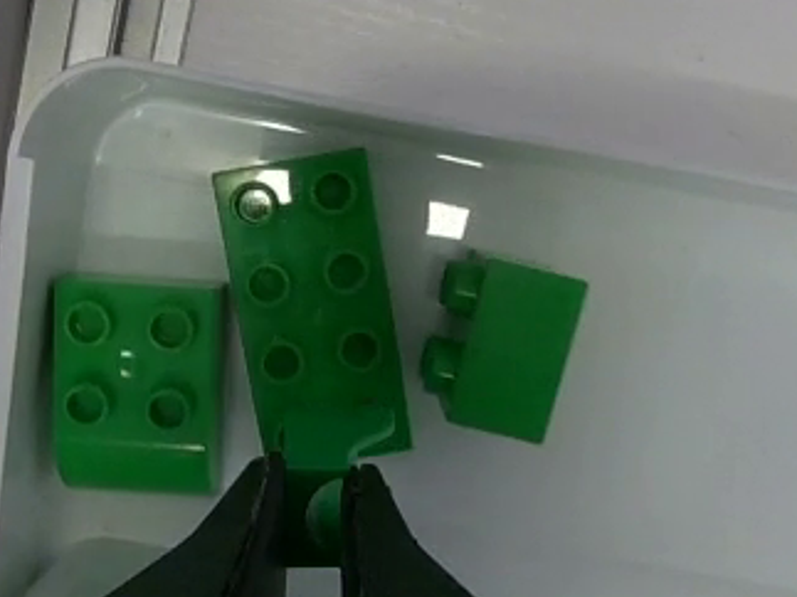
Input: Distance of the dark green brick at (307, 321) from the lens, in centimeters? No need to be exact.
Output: 19
